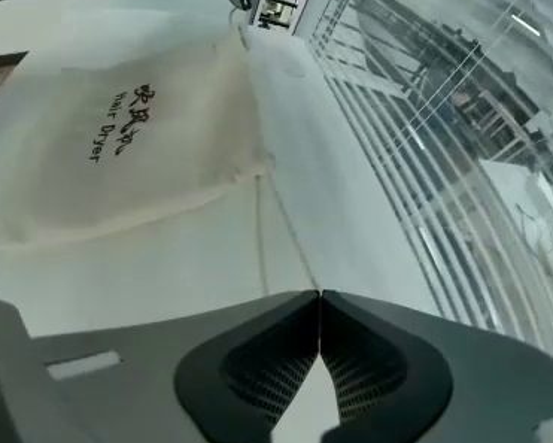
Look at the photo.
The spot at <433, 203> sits 26.6 cm from the camera.
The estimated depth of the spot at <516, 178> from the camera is 16.0 cm.
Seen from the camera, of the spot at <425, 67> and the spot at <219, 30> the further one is the spot at <219, 30>.
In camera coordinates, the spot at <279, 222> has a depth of 25.6 cm.
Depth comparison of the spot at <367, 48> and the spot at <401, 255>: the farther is the spot at <367, 48>.
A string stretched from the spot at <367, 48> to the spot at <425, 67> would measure 15.3 cm.
